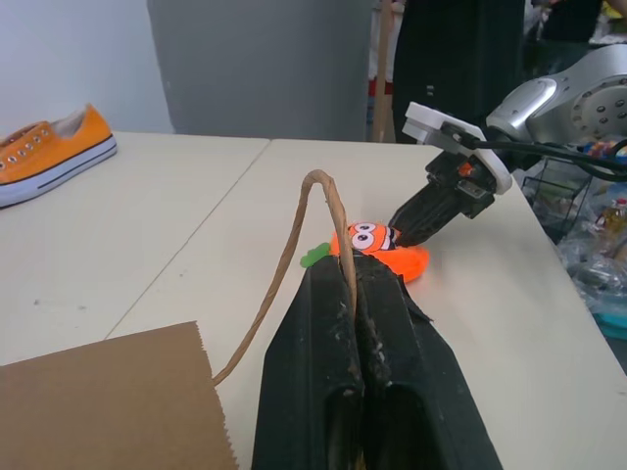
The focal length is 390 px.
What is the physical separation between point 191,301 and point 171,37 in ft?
2.656

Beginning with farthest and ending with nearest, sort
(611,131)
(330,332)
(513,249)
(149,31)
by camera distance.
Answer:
(149,31), (513,249), (611,131), (330,332)

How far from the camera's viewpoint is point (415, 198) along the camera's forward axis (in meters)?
0.358

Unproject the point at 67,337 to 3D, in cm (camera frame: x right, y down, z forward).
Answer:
(-19.5, 7.8, 30.7)

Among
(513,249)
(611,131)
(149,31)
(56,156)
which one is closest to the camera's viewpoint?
(611,131)

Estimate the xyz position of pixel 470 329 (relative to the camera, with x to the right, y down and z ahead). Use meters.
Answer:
(0.124, 0.071, 0.303)

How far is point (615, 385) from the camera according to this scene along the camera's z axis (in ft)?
0.836

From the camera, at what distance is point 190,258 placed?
1.279 ft

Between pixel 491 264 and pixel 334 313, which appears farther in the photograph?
pixel 491 264

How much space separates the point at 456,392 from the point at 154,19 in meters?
1.056

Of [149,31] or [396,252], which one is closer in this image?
[396,252]

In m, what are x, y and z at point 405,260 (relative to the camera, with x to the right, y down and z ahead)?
(0.080, 0.019, 0.333)

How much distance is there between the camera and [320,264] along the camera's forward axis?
0.078m

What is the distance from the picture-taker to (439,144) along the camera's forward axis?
303mm

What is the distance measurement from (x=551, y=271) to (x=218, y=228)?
1.106 feet

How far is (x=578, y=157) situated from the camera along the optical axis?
27.1cm

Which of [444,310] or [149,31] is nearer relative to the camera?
[444,310]

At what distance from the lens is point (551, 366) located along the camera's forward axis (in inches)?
10.61

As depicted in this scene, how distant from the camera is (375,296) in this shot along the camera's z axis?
0.070 metres

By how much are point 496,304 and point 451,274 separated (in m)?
0.047

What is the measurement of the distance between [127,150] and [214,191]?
24.9cm

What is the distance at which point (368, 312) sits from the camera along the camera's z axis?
66mm

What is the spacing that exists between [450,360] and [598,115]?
324mm
